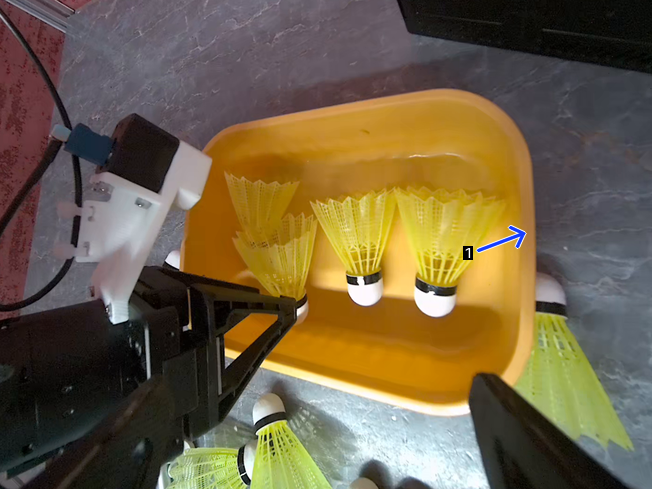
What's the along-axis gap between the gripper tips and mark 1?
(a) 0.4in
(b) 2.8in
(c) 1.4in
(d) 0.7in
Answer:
(b) 2.8in
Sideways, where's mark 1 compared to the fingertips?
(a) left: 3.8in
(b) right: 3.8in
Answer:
(b) right: 3.8in
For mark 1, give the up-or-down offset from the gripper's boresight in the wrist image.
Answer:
up: 0.5in
